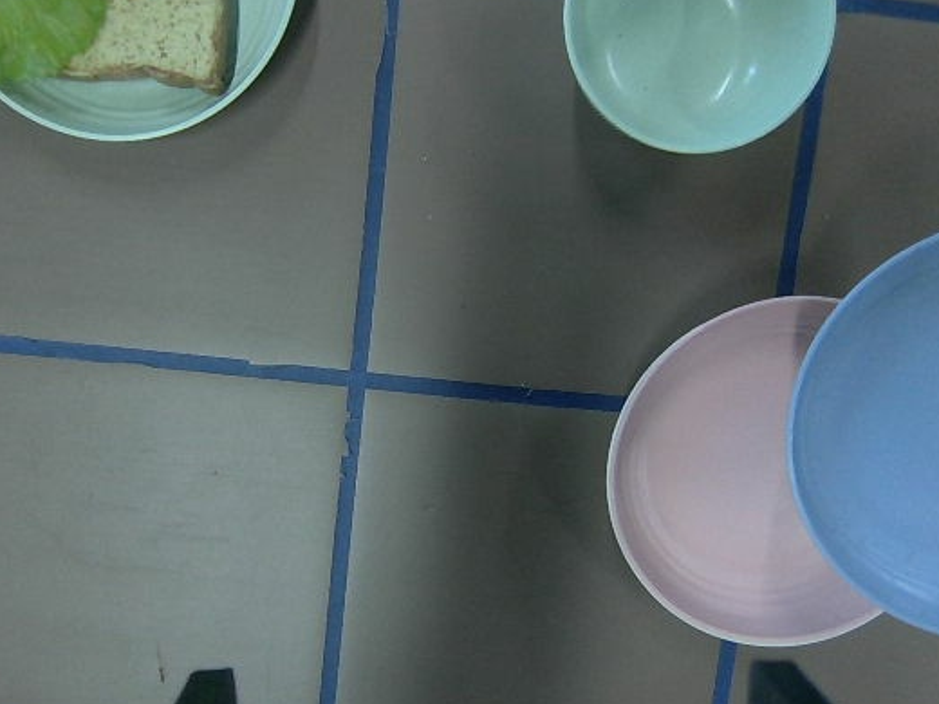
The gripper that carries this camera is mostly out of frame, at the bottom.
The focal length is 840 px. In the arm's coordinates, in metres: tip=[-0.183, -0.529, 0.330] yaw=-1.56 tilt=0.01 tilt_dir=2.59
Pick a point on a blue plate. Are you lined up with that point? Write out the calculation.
Blue plate: pixel (892, 408)
Spot straight below the gripper: (446, 414)
Offset right in the image ≈ 0.248 m
Offset up in the image ≈ 0.005 m
Image right, in the arm's axes = (cos(yaw), sin(yaw)) = (cos(-1.56), sin(-1.56)) = (0.011, -1.000)
Image up, in the arm's axes = (-sin(yaw), cos(yaw)) = (1.000, 0.011)
Move = offset right × image right + offset up × image up = 0.248 × (0.011, -1.000) + 0.005 × (1.000, 0.011) = (0.008, -0.248) m
Target = tip + move = (-0.183, -0.529) + (0.008, -0.248) = (-0.175, -0.777) m
Length of the move = √(0.008² + (-0.248)²) = 0.248 m
Lined up (within 0.02 m)? 0.248 ≥ 0.02, so no
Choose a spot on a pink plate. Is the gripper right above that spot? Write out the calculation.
Pink plate: pixel (712, 533)
Spot straight below the gripper: (446, 414)
Offset right in the image ≈ 0.158 m
Offset up in the image ≈ -0.073 m
Image right, in the arm's axes = (cos(yaw), sin(yaw)) = (cos(-1.56), sin(-1.56)) = (0.011, -1.000)
Image up, in the arm's axes = (-sin(yaw), cos(yaw)) = (1.000, 0.011)
Move = offset right × image right + offset up × image up = 0.158 × (0.011, -1.000) + (-0.073) × (1.000, 0.011) = (-0.071, -0.159) m
Target = tip + move = (-0.183, -0.529) + (-0.071, -0.159) = (-0.254, -0.688) m
Length of the move = √((-0.071)² + (-0.159)²) = 0.174 m
Lined up (within 0.02 m)? 0.174 ≥ 0.02, so no
